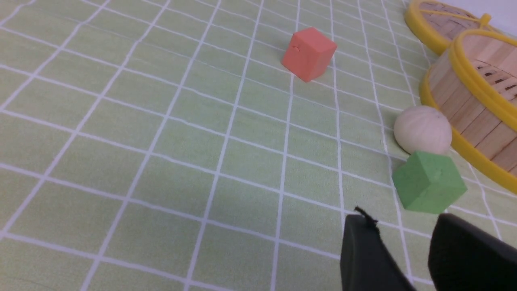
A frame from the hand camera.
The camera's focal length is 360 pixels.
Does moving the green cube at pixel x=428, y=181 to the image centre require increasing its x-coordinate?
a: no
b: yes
a
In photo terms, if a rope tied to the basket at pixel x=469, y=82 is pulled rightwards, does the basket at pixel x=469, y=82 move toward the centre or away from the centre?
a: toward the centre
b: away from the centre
b
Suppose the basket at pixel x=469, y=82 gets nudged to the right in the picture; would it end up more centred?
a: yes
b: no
b
